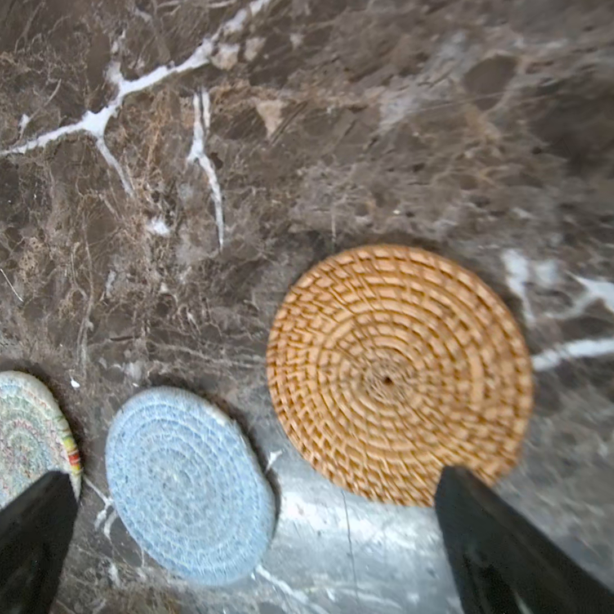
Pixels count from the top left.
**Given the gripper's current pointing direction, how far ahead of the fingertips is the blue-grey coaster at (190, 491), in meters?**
0.074 meters ahead.

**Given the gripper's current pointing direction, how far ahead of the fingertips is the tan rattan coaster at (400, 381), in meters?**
0.063 meters ahead.

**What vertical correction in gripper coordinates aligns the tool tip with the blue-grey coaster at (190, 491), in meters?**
You'd move 0.105 meters down.

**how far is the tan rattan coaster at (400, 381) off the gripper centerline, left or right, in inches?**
2.4 inches to the right, more or less.

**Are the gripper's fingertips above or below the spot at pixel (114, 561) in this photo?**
The gripper's fingertips appear above the spot at pixel (114, 561) in the photo.

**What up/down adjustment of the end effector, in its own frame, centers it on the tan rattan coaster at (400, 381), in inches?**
You'd move 0.8 inches down.

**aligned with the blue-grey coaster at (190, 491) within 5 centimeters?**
No

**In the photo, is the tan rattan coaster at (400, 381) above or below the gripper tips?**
In the photo, the tan rattan coaster at (400, 381) is above the gripper tips.

